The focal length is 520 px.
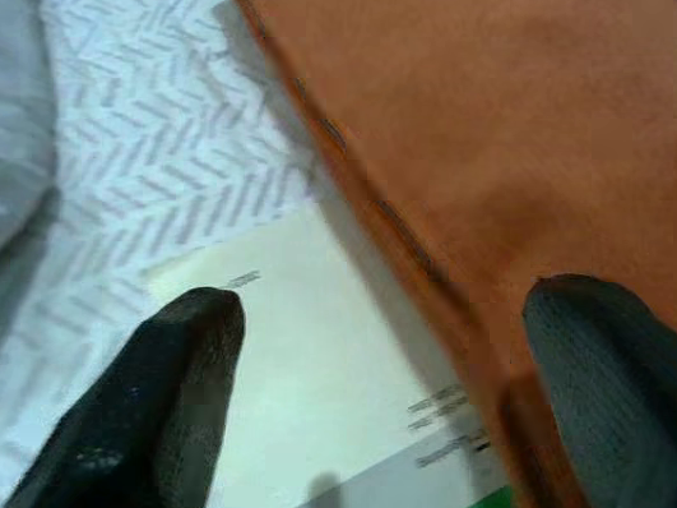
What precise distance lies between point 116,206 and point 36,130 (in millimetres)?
94

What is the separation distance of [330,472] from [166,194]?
19.6 cm

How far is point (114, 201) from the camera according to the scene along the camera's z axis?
32.6cm

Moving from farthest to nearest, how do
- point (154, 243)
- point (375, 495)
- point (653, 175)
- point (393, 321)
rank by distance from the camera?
1. point (154, 243)
2. point (393, 321)
3. point (375, 495)
4. point (653, 175)

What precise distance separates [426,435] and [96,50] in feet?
1.240

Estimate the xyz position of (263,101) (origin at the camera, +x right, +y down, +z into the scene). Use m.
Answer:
(-0.052, -0.106, 0.360)

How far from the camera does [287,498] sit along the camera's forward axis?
0.735ft

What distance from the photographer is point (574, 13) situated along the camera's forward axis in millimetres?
206

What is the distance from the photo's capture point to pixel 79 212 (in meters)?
0.323

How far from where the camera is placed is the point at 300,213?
1.005 feet

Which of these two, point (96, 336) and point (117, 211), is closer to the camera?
point (96, 336)

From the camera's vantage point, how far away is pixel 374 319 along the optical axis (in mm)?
265

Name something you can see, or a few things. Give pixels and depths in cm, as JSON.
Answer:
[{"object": "book", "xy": [323, 402], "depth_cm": 24.5}]

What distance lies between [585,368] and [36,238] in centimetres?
32.5

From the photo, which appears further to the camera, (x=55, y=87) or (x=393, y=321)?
(x=55, y=87)

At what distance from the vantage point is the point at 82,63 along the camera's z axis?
401 millimetres

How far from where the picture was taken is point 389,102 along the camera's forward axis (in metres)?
0.208

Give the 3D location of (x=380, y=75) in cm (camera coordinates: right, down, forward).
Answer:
(1.8, -7.5, 21.8)
